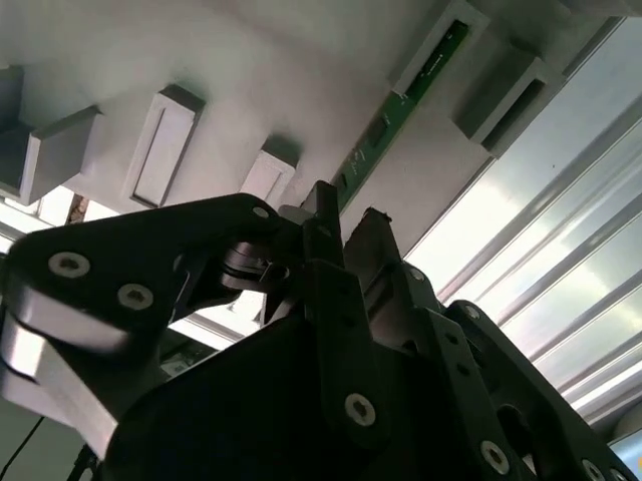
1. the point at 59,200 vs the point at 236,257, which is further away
The point at 59,200
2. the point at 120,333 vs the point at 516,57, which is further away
The point at 516,57
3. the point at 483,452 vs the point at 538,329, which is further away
The point at 538,329
